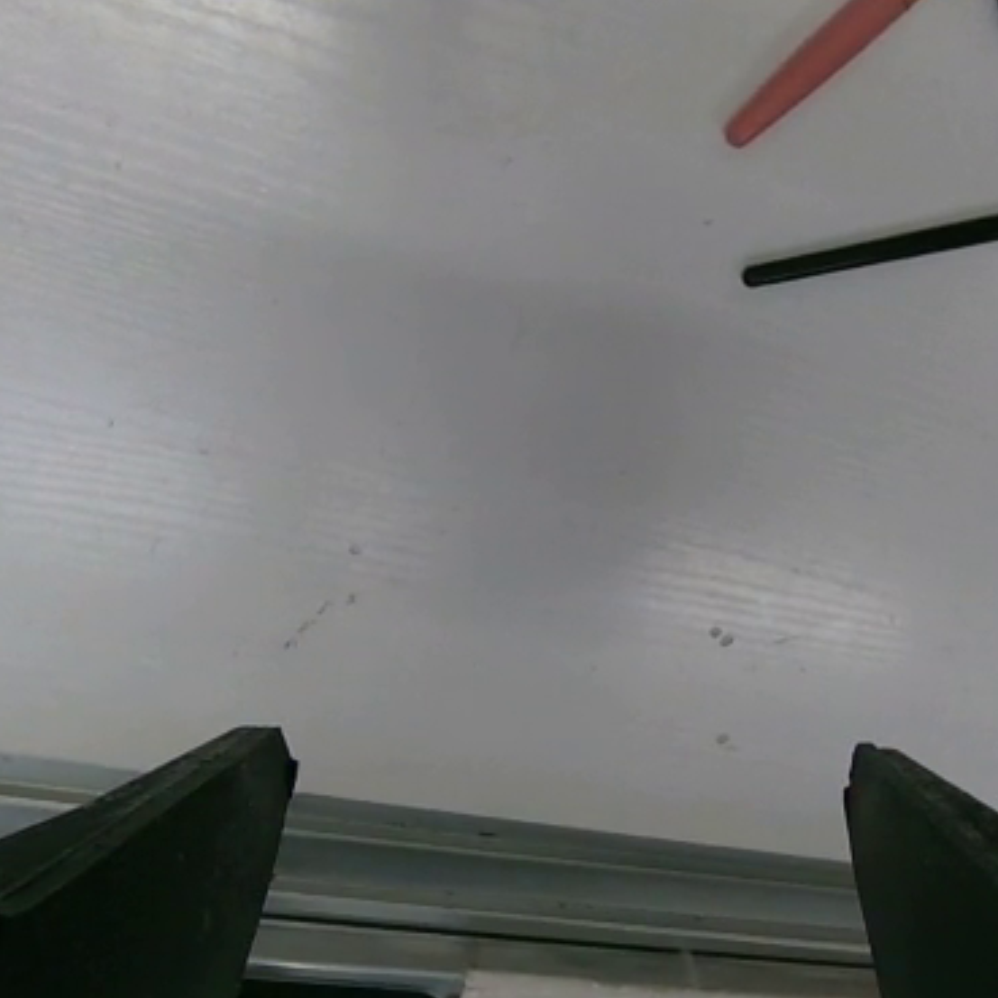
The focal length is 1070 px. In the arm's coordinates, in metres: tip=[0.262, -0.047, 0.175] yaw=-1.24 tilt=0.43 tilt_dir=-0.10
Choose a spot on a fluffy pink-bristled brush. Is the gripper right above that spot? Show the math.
Fluffy pink-bristled brush: pixel (864, 20)
Spot straight below the gripper: (472, 421)
Offset right in the image ≈ 0.099 m
Offset up in the image ≈ 0.098 m
Image right, in the arm's axes = (cos(yaw), sin(yaw)) = (cos(-1.24), sin(-1.24)) = (0.325, -0.946)
Image up, in the arm's axes = (-sin(yaw), cos(yaw)) = (0.946, 0.325)
Move = offset right × image right + offset up × image up = 0.099 × (0.325, -0.946) + 0.098 × (0.946, 0.325) = (0.125, -0.062) m
Goal = tip + move = (0.262, -0.047) + (0.125, -0.062) = (0.387, -0.109) m
Length of the move = √(0.125² + (-0.062)²) = 0.140 m
Lined up (within 0.02 m)? 0.140 ≥ 0.02, so no
